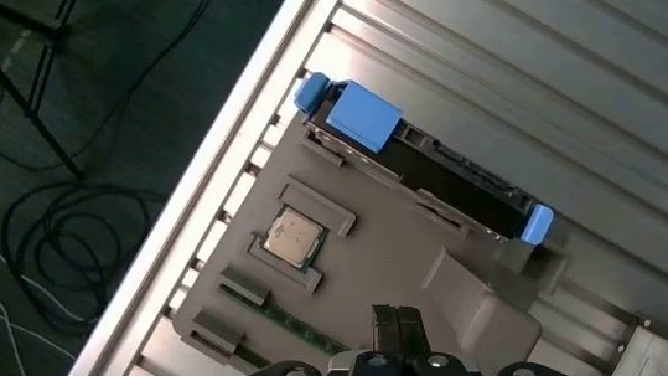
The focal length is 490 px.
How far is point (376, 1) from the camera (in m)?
0.371
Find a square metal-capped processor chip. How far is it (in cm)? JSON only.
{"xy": [293, 237], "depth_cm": 34.2}
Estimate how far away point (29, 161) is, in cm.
117.2
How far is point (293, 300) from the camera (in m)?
0.349
